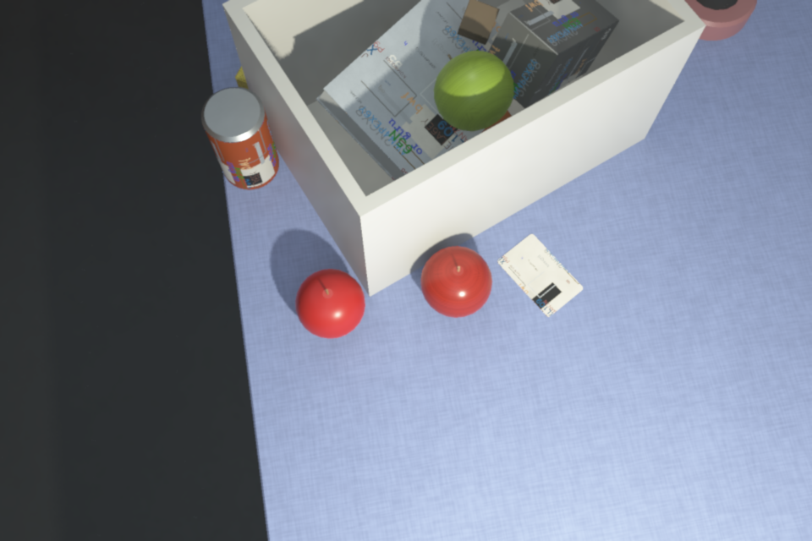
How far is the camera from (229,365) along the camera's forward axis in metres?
1.753

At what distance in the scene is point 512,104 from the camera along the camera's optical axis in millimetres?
1031

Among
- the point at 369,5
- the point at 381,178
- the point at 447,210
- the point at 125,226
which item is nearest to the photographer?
the point at 447,210

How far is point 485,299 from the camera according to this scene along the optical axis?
90.5cm

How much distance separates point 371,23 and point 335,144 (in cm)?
14.6

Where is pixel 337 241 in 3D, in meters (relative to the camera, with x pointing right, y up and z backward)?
(-0.077, 0.032, -0.954)

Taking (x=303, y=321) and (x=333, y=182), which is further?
(x=303, y=321)

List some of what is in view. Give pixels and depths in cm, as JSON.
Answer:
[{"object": "can", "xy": [241, 137], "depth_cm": 88.2}, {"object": "box", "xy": [551, 44], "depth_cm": 83.0}]

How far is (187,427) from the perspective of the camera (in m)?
1.709

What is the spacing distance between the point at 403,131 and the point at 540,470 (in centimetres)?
37.4

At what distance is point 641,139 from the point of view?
40.03 inches

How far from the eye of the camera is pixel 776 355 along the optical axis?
3.045 feet

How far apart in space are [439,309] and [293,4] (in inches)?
13.52

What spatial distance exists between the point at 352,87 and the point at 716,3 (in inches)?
19.13

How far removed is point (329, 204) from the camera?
2.832ft

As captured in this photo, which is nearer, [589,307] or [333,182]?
[333,182]

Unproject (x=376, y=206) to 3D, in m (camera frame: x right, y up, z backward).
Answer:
(-0.025, 0.056, -0.746)

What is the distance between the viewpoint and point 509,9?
1.078 meters
